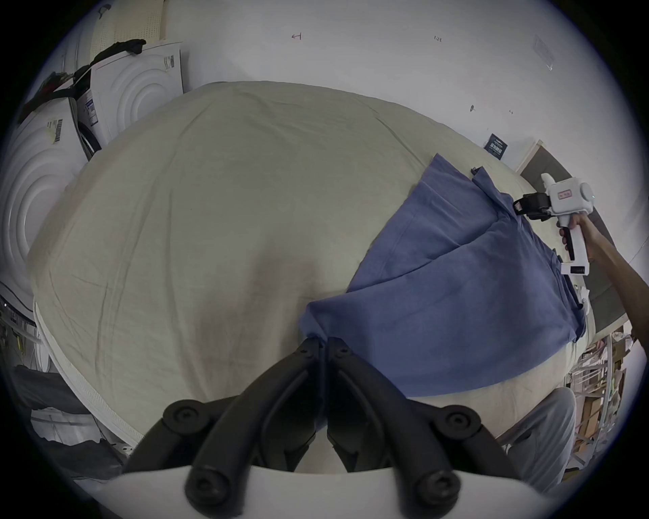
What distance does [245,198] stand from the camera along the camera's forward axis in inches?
6.94

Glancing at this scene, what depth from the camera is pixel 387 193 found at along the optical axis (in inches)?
8.53

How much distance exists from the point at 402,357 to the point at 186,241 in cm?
20.5

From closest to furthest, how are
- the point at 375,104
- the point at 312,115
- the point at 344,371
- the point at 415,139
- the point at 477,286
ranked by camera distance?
the point at 344,371, the point at 477,286, the point at 312,115, the point at 415,139, the point at 375,104

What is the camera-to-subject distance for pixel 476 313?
0.479 feet

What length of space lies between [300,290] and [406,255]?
0.339 feet

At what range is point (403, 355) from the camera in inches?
4.96

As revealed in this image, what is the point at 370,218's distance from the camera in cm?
18.9

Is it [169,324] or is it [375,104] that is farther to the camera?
[375,104]

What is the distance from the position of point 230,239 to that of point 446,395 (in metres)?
0.227

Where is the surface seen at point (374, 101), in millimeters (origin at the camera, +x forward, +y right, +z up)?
(569, 194, 629)

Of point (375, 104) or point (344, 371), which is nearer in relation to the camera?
point (344, 371)

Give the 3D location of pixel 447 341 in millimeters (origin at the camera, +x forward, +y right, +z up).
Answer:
(133, 105, -70)

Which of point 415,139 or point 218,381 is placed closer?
point 218,381

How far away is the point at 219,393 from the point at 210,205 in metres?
0.166

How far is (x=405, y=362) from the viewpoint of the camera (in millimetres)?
123

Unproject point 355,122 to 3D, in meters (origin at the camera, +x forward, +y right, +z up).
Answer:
(0.339, 0.065, 0.295)

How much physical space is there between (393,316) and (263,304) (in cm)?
9.8

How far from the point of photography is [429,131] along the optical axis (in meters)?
0.464

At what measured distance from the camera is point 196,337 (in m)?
0.107

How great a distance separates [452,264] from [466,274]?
23mm

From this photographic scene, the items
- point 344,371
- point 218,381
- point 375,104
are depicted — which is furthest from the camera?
point 375,104

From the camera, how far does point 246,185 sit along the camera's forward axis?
18.6cm
